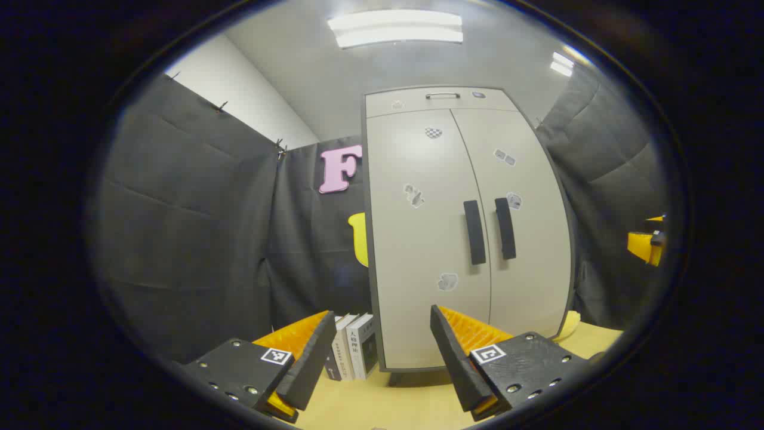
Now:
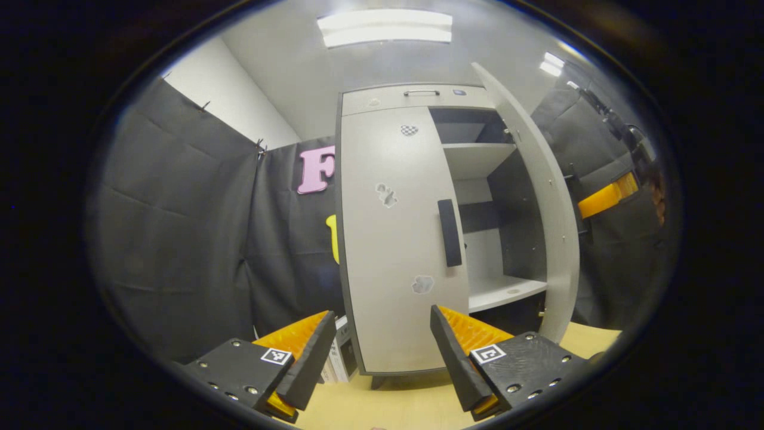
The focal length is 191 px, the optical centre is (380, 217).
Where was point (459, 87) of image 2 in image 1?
[478, 89]
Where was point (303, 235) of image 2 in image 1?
[325, 234]
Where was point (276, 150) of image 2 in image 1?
[296, 150]
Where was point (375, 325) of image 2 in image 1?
[400, 321]
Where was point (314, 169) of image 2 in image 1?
[335, 169]
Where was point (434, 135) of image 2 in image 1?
[458, 137]
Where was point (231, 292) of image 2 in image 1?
[251, 289]
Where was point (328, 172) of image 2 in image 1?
[350, 172]
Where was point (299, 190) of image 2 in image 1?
[321, 189]
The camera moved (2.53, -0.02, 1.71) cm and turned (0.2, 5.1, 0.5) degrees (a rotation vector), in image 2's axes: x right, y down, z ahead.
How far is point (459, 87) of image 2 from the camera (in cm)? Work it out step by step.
In image 1: (478, 89)
Lens distortion: too large to triangulate
Depth ≈ 49.7 cm
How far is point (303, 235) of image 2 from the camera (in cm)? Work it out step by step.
In image 1: (325, 234)
Lens distortion: small
With the camera's turn undone = (325, 234) rotated by (-0.2, -5.1, -0.5) degrees = (306, 236)
Disparity in x = 306 − 303 = 3 px, too small to triangulate
Depth ≈ 98.6 cm
